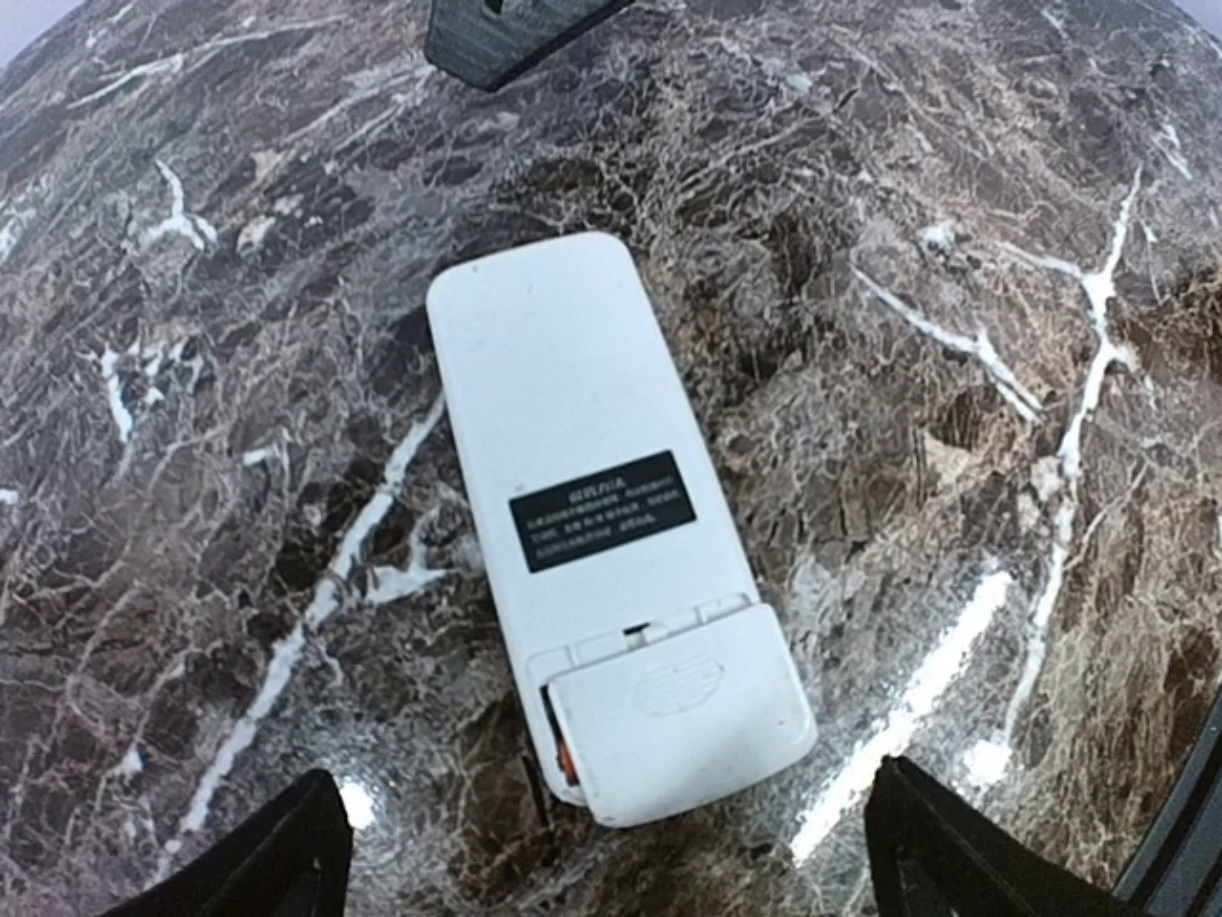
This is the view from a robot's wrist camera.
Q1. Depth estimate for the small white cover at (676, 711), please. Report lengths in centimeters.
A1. 12.2 centimeters

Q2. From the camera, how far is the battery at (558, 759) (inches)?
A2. 4.8 inches

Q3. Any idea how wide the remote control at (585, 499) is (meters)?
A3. 0.052 meters

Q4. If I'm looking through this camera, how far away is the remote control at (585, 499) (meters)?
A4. 0.139 meters

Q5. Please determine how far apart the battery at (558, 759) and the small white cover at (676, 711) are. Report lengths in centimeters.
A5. 2.5 centimeters

